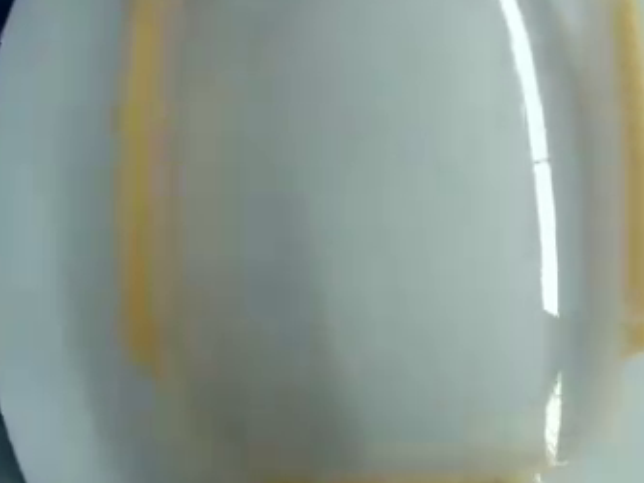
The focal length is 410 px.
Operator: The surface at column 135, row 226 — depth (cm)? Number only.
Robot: 12.5
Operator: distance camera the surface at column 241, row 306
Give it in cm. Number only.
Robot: 11.7
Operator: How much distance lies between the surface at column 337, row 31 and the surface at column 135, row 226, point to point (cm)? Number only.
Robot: 8.9
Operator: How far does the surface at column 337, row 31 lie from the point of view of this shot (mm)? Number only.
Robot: 121
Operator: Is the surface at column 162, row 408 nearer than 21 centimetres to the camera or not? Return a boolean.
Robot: true
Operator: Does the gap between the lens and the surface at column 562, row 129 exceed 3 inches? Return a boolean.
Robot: true
